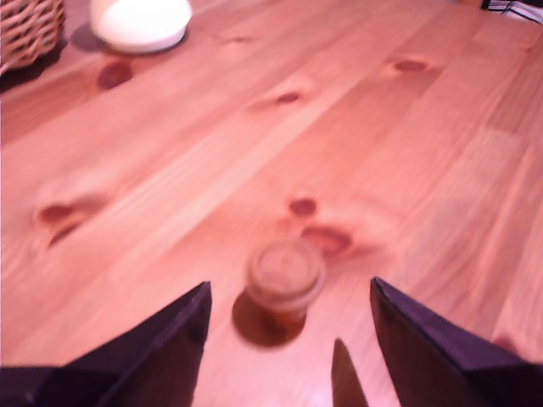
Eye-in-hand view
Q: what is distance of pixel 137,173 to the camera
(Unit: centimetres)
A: Maybe 22.9 centimetres.
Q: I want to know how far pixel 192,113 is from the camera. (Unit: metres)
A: The depth is 0.271 metres.
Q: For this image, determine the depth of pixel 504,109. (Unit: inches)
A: Maybe 10.9 inches.
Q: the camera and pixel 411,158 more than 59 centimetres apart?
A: No
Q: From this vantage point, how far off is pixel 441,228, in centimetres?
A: Somewhere near 20.1 centimetres.
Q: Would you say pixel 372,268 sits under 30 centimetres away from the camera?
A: Yes
